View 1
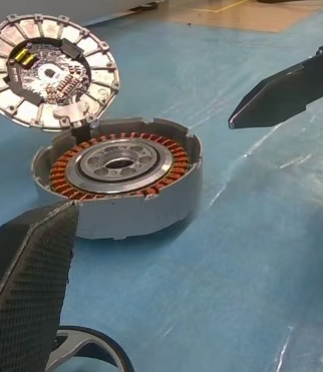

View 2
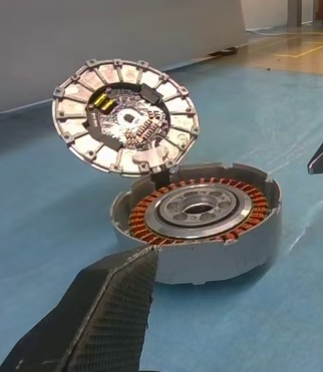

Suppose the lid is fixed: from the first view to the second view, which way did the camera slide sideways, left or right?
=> Left
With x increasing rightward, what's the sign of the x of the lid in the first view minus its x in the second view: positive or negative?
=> Negative
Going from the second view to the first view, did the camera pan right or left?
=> Right
